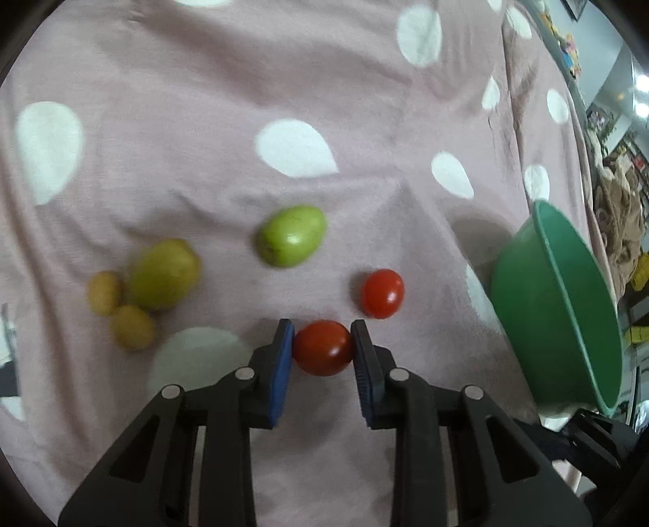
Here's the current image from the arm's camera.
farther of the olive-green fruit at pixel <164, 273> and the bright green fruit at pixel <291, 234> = The bright green fruit
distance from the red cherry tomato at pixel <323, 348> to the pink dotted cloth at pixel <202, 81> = 18.9 centimeters
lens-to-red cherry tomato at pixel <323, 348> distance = 10.6 centimeters
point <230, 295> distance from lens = 13.7 centimeters
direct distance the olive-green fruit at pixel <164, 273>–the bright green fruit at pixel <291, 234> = 7.2 centimeters
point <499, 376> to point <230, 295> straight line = 17.2 centimeters
